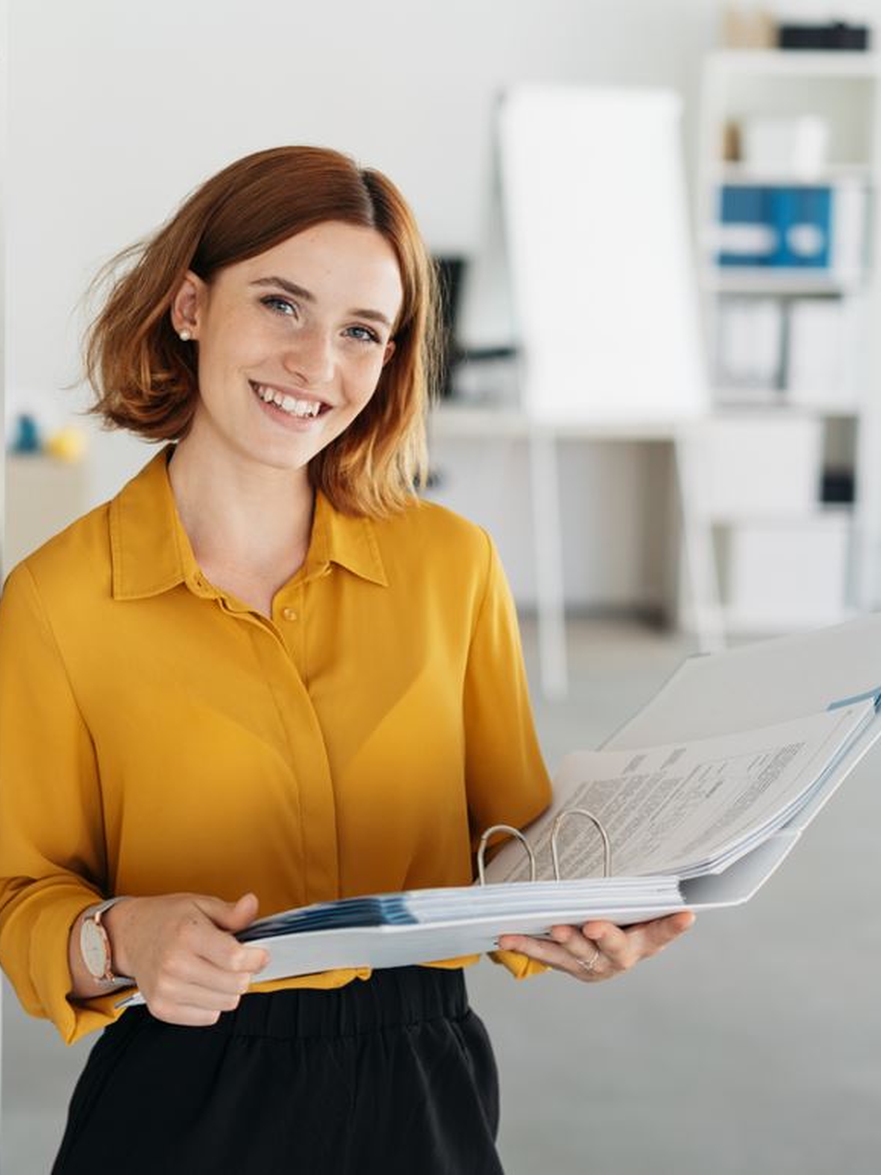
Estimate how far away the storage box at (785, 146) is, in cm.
649.6
